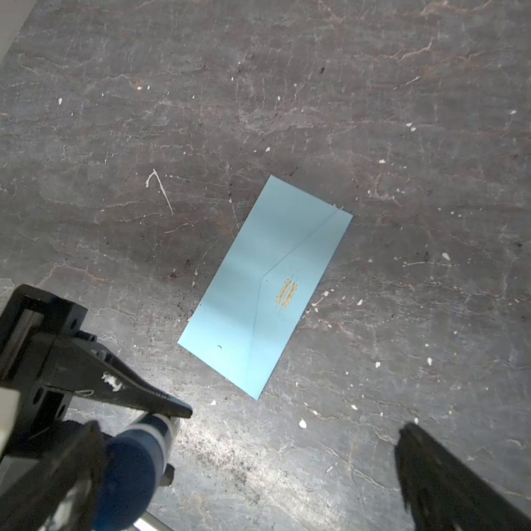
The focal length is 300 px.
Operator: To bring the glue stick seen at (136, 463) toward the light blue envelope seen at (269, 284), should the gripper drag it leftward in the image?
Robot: No.
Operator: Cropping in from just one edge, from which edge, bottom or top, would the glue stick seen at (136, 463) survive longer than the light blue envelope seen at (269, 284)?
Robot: Top.
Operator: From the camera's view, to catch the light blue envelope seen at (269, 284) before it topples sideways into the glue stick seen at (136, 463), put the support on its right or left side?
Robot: Left.
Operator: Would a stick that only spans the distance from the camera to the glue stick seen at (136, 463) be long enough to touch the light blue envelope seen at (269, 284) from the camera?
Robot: No.
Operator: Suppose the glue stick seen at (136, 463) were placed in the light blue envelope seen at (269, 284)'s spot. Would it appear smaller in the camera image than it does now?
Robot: Yes.
